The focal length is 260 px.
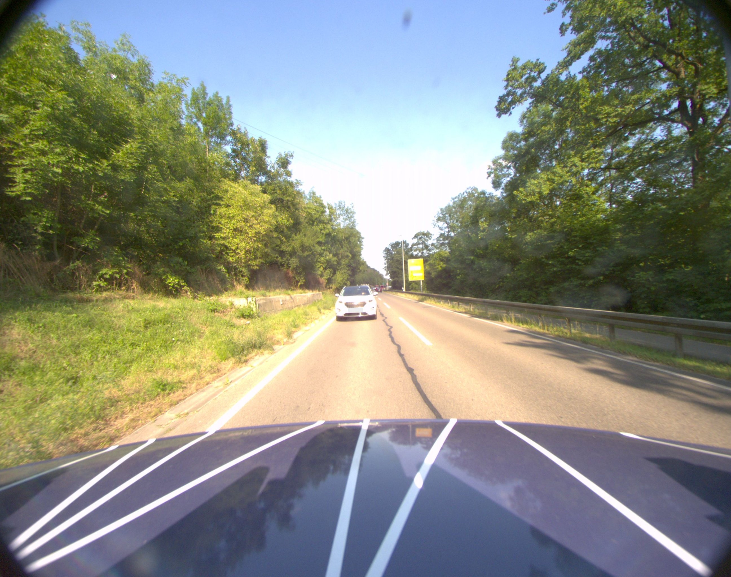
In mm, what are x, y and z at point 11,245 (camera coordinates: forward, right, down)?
(6593, -9131, -1167)

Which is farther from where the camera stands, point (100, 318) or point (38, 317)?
point (100, 318)

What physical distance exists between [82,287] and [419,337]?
31.5 ft

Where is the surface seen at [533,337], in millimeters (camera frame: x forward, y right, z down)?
(7778, 5054, 1410)

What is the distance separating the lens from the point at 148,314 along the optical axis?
704cm

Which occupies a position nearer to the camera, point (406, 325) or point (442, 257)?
point (406, 325)

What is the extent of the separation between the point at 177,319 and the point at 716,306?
1475 cm

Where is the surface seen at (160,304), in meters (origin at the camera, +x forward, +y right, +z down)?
(8.70, -7.00, 0.43)

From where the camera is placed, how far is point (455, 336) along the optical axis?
8136 mm

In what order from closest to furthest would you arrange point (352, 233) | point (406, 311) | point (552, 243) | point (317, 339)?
point (317, 339) → point (552, 243) → point (406, 311) → point (352, 233)

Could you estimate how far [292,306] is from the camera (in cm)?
1609

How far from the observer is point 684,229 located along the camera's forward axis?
28.3 ft

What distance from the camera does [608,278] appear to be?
32.2 feet

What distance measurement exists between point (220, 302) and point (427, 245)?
60.0 meters

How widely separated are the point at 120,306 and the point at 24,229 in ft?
7.98

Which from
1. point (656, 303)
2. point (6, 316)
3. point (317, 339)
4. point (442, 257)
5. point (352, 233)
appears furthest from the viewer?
point (352, 233)

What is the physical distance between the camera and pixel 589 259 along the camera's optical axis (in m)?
10.2

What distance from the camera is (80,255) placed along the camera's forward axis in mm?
7339

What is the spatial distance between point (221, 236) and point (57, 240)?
6996 mm

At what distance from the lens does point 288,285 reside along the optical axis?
22.1m

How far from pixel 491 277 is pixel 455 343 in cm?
1422

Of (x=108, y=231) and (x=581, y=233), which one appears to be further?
(x=581, y=233)

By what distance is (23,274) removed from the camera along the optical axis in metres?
6.03
